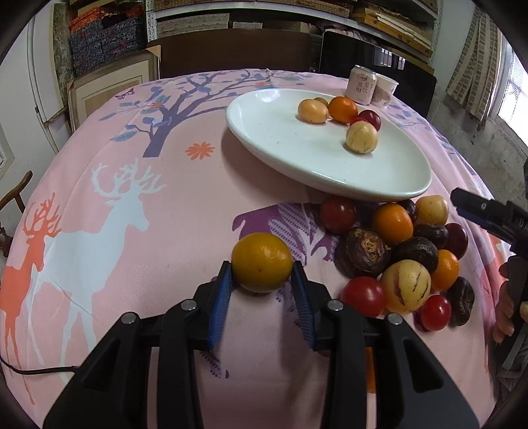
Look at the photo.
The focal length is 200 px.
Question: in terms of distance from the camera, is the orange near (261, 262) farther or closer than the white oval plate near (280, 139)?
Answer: Closer

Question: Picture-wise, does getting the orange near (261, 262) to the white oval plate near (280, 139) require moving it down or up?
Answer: Up

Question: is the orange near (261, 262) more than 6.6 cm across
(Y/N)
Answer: N

